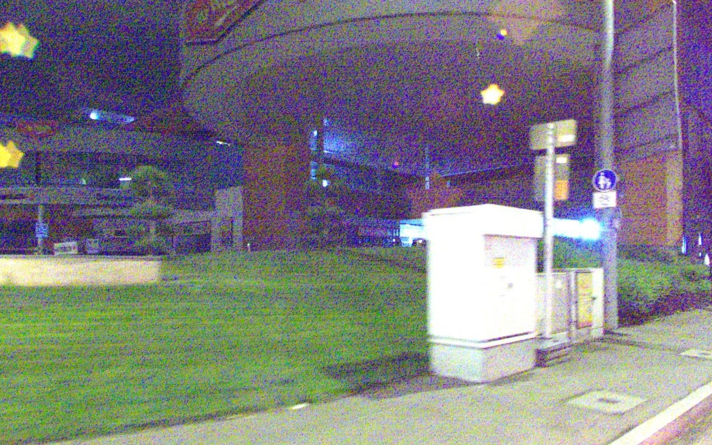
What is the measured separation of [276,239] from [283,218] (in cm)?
193

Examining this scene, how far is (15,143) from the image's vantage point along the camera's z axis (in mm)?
47482

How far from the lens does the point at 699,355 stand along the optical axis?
7850 mm

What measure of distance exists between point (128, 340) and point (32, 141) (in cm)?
5041

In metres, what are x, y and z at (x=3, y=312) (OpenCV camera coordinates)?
(-4.01, 0.98, 5.80)

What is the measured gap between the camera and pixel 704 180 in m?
38.9

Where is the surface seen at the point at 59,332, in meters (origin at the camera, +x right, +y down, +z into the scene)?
(-3.19, 1.13, 5.51)

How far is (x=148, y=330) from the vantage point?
598 centimetres

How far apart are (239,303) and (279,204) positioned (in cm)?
3994

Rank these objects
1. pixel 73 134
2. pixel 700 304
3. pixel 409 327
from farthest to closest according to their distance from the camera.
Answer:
pixel 73 134, pixel 700 304, pixel 409 327

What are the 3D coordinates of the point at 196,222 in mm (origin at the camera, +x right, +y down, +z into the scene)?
(-17174, -25, 56962)

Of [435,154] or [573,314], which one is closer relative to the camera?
[573,314]

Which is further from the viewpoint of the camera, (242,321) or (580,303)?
(580,303)

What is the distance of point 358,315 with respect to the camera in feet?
28.2

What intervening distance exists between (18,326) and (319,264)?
8171mm

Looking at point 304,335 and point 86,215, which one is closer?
point 304,335

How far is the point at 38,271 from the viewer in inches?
292

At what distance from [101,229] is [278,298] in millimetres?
63464

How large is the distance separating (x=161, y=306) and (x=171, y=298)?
1.32 ft

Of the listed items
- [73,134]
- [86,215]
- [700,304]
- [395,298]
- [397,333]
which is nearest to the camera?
[397,333]

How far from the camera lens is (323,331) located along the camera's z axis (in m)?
7.27

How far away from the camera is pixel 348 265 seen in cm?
1323

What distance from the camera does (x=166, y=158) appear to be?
52400 millimetres
